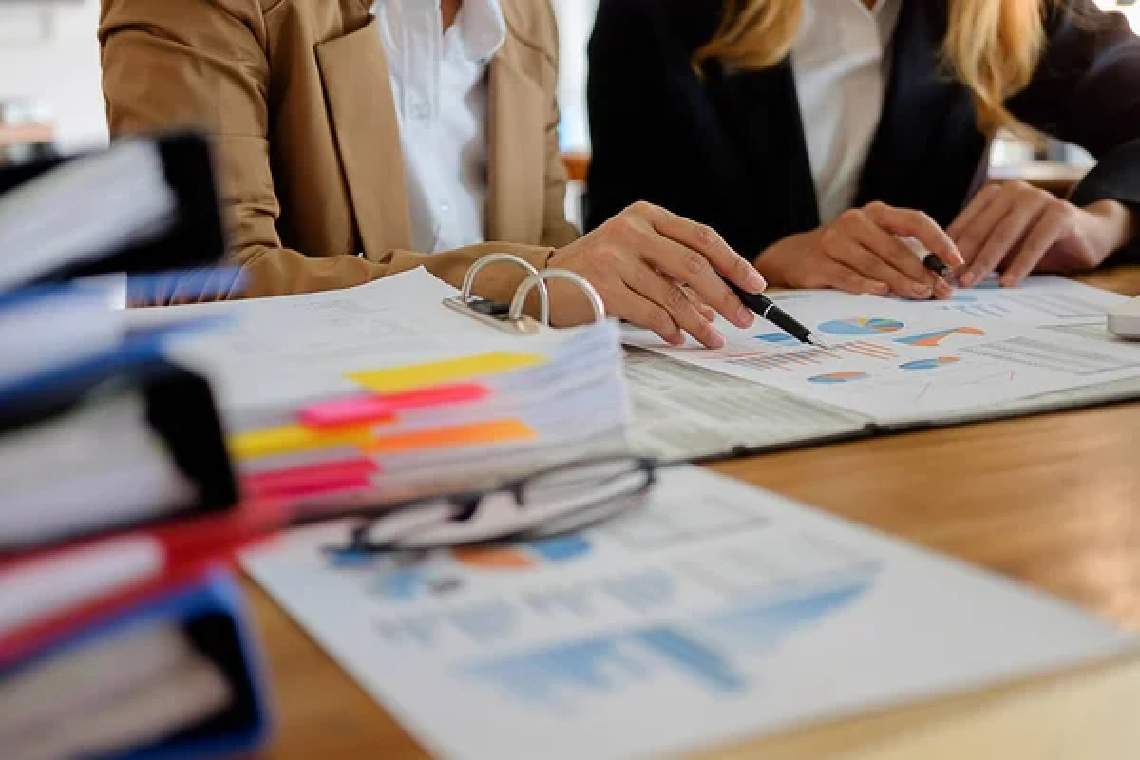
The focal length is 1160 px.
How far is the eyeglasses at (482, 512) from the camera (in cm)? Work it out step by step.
Edge pixels: (345, 547), (659, 468)
True size ≈ 11.9 cm
Size in pixels = √((659 - 345)² + (547 - 468)²) = 324 px
Distance from the camera = focal length × true size / size in pixels = 1160 × 11.9 / 324 = 42.6 cm
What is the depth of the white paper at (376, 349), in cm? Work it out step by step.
Edge pixels: (131, 314), (566, 333)
True size ≈ 20.5 cm
Size in pixels = √((566 - 131)² + (333 - 314)²) = 435 px
Distance from the camera = focal length × true size / size in pixels = 1160 × 20.5 / 435 = 54.7 cm
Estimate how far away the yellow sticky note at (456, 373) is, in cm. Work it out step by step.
Edge pixels: (356, 384), (543, 357)
True size ≈ 7.5 cm
Size in pixels = √((543 - 356)² + (384 - 357)²) = 189 px
Distance from the camera = focal length × true size / size in pixels = 1160 × 7.5 / 189 = 46.0 cm
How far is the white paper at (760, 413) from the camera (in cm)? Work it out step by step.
Edge pixels: (624, 360), (870, 432)
True size ≈ 12.9 cm
Size in pixels = √((870 - 624)² + (432 - 360)²) = 256 px
Distance from the camera = focal length × true size / size in pixels = 1160 × 12.9 / 256 = 58.5 cm
